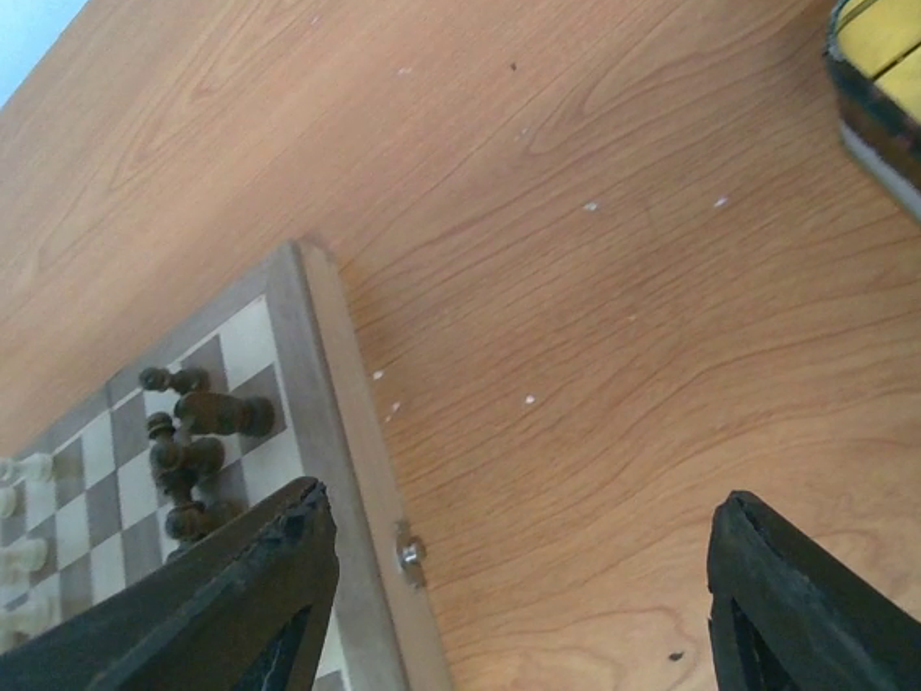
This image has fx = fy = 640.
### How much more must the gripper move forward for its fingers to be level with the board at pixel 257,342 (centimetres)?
16.8 cm

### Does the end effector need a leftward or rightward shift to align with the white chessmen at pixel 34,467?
left

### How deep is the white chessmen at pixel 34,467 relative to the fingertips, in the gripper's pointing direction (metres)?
0.184 m

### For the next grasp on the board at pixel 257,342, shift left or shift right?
left

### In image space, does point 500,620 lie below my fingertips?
yes

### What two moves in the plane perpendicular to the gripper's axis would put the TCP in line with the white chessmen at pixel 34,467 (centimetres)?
26.5 cm left; 16.5 cm down

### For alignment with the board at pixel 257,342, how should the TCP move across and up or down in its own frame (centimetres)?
12.0 cm left; 7.4 cm down

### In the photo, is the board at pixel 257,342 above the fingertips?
yes

